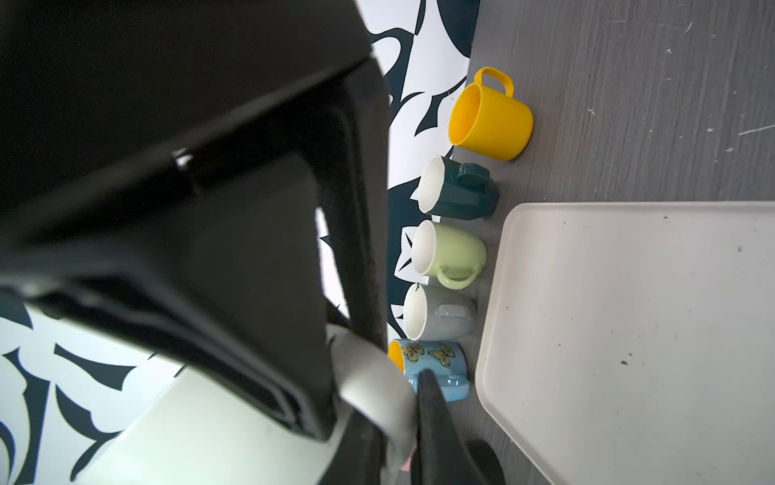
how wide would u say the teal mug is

around 79 mm

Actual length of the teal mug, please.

around 128 mm

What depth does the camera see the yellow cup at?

around 366 mm

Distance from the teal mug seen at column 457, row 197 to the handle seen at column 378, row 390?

around 353 mm

